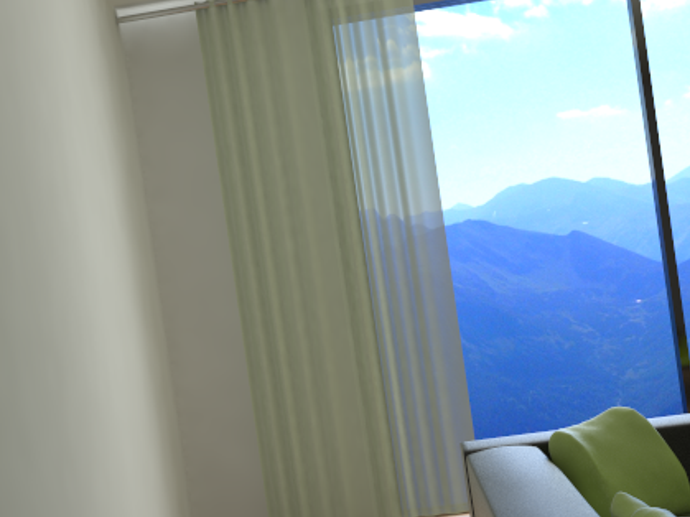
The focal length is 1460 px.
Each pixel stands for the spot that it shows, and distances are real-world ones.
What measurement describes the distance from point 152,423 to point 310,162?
150cm

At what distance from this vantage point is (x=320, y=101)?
6.97 m

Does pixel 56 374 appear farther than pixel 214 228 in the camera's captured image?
No

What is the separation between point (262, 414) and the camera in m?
6.98

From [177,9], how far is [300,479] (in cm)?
231

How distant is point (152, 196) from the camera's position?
708 cm

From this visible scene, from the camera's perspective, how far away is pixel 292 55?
694 cm

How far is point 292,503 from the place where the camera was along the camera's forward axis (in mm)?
6968

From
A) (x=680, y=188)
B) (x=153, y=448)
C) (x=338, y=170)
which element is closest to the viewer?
(x=153, y=448)

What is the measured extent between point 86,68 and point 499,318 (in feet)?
25.5

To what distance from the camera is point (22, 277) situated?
4353 mm

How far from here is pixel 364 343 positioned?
693cm

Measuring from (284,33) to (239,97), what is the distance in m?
0.36

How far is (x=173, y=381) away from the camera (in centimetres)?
709

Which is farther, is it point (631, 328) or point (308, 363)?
point (631, 328)

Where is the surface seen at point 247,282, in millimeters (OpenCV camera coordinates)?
(-463, 114, 6949)

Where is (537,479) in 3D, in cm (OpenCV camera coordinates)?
(51, 59, 397)

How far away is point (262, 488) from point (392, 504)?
25.3 inches

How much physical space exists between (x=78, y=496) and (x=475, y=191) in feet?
29.2

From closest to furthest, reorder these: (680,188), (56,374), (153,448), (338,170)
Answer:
(56,374)
(153,448)
(338,170)
(680,188)

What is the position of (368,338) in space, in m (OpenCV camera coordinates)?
(0.11, 0.38, 6.92)

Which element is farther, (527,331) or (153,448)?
(527,331)

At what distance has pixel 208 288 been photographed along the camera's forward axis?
23.2ft
